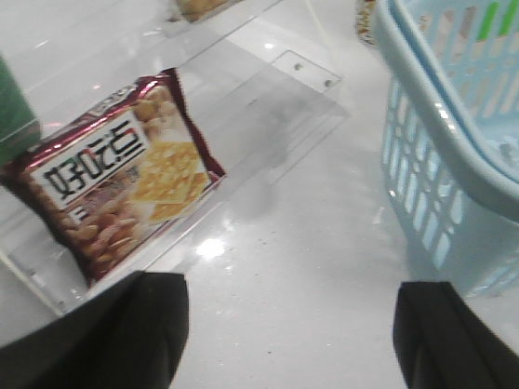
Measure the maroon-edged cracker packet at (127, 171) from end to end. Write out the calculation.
True size ≈ 13.7 cm
Edge pixels: (47, 225), (195, 126)
Apparent size = √((195 − 47)² + (225 − 126)²) = 178 px
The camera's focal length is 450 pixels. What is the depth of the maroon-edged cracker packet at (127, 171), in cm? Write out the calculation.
Distance = focal length × true size ÷ apparent size = 450 × 13.7 ÷ 178 = 34.6 cm
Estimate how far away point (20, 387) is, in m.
0.065
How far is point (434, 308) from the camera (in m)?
0.098
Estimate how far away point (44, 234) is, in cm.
42.0
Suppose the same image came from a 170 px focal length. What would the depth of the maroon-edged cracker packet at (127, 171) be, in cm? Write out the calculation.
Distance = focal length × true size ÷ apparent size = 170 × 13.7 ÷ 178 = 13.1 cm
